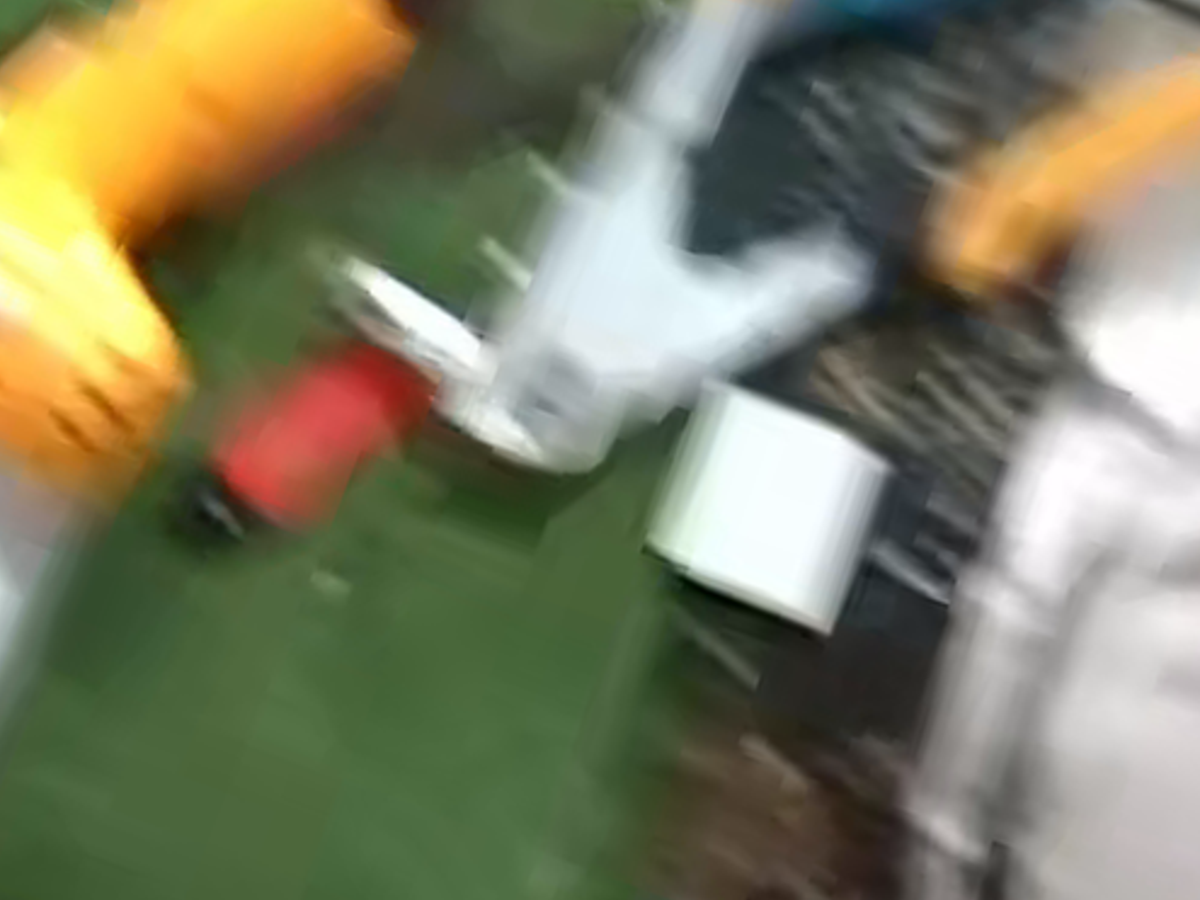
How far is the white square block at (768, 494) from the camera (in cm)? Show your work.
Edges: (670, 469), (865, 546)
Real size ~ 5.7 cm
Apparent size = sqrt((865 - 670)**2 + (546 - 469)**2) = 210 px
Focal length ~ 1900 px
Distance = focal length * real size / apparent size = 1900 * 5.7 / 210 = 51.6 cm
